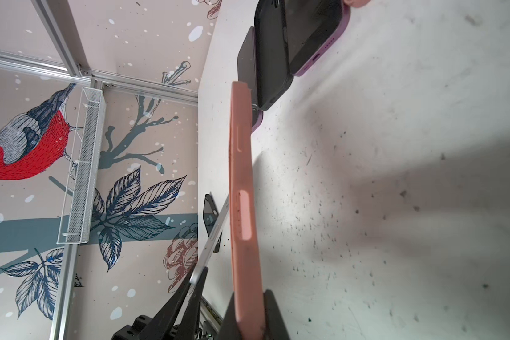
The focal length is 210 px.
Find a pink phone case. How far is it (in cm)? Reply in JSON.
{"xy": [250, 317], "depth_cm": 7.2}
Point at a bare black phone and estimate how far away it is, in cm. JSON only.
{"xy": [209, 213], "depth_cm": 52.1}
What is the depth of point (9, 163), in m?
0.62
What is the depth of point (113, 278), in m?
0.66
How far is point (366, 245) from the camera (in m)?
0.14
